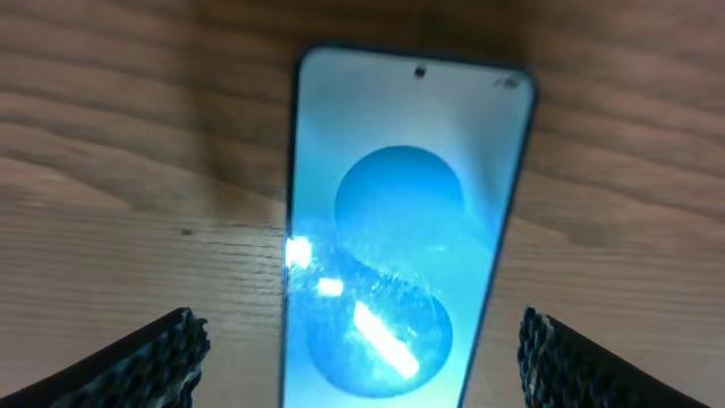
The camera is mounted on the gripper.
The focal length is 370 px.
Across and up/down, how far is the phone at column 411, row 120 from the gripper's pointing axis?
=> 0.6 in to the right, 1.8 in up
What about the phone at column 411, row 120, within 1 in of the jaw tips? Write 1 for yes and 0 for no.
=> 0
